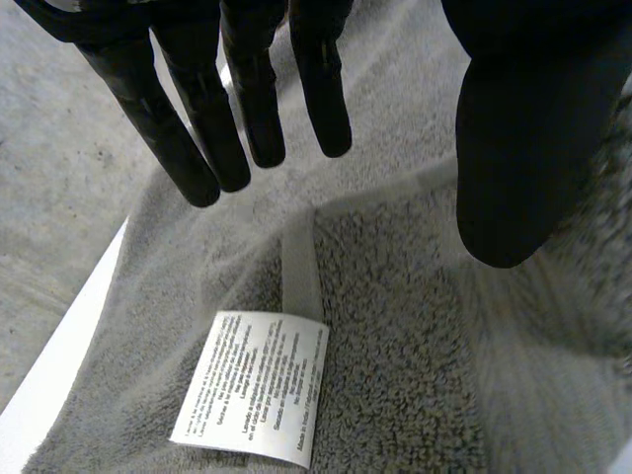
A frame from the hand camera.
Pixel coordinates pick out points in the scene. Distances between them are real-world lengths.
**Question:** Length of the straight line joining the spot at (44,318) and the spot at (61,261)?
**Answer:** About 72 mm

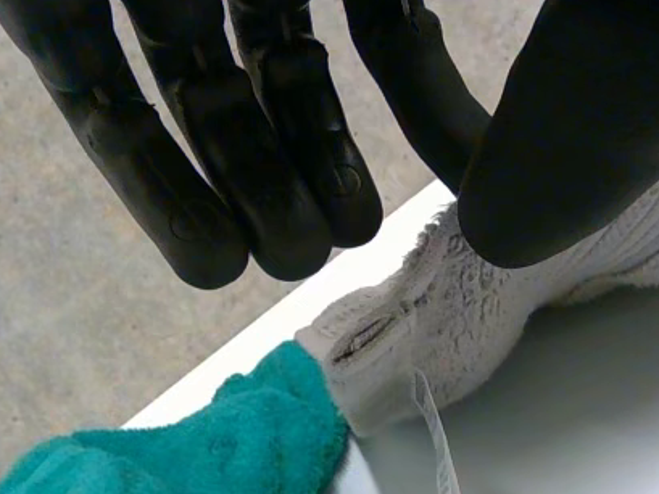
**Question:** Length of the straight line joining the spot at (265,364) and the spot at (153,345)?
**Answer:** About 218 mm

